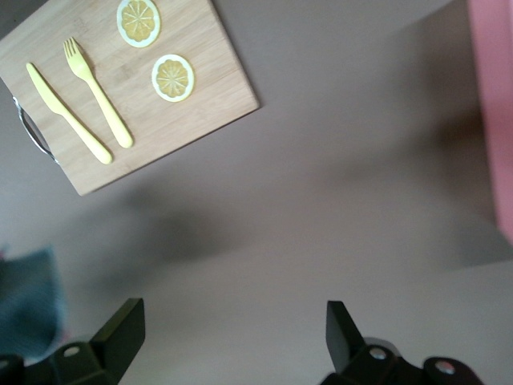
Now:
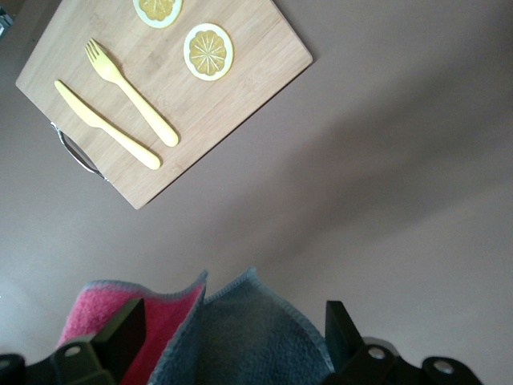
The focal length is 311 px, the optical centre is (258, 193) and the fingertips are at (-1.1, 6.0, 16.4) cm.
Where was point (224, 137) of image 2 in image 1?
[172, 151]
